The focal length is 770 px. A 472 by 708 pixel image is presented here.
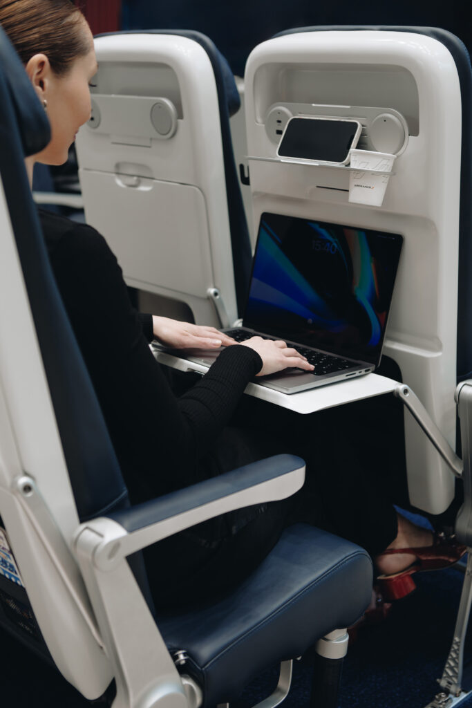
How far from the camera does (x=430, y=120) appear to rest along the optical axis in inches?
50.8

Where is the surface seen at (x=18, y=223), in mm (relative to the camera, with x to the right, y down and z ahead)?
(-224, -134, 797)

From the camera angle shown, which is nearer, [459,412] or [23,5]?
[23,5]

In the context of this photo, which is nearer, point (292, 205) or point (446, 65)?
point (446, 65)

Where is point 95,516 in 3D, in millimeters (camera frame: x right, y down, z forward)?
(-167, 193, 921)

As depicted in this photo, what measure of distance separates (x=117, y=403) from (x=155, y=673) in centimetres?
34

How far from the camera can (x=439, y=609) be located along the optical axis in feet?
6.12

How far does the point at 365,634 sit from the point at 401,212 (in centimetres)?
99

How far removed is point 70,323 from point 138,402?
0.14 m

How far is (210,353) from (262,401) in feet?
0.47

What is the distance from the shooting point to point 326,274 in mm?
1594

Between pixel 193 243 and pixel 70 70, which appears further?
pixel 193 243

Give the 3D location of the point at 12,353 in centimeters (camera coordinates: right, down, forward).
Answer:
(-23, 0, 81)

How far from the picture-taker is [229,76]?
1.81 m

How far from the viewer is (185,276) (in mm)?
1969

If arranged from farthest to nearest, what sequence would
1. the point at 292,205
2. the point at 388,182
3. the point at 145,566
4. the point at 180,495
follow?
the point at 292,205, the point at 388,182, the point at 145,566, the point at 180,495

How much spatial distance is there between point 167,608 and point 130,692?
223 mm

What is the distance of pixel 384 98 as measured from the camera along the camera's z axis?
1.43 m

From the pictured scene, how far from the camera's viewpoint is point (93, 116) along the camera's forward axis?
2.02 m

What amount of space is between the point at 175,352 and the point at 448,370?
0.53 m

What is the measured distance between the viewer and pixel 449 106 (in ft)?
4.20

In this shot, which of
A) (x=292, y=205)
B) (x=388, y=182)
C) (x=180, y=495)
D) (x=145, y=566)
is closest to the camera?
(x=180, y=495)

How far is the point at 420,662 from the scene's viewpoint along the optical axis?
66.8 inches
